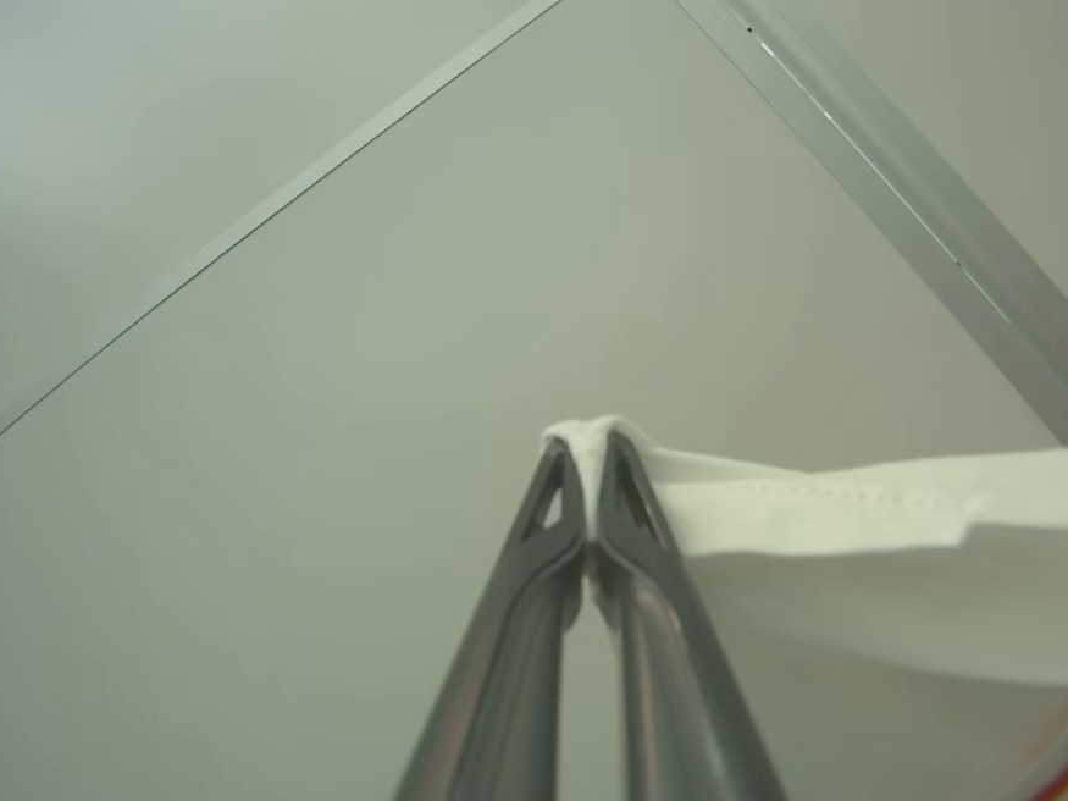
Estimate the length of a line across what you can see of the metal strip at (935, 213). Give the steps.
Actual span ~ 7.8 cm
Endpoints: (896, 248), (967, 186)
Span in the image = sqrt((967 - 896)**2 + (248 - 186)**2) = 94 px
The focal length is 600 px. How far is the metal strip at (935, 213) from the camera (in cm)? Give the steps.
Distance from the camera = focal length * actual span / span in the image = 600 * 7.8 / 94 = 49.8 cm
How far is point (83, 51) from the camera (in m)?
0.609
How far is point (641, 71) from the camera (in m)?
0.534
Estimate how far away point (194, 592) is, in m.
0.516
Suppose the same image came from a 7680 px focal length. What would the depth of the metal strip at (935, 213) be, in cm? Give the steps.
Distance from the camera = focal length * actual span / span in the image = 7680 * 7.8 / 94 = 637.3 cm
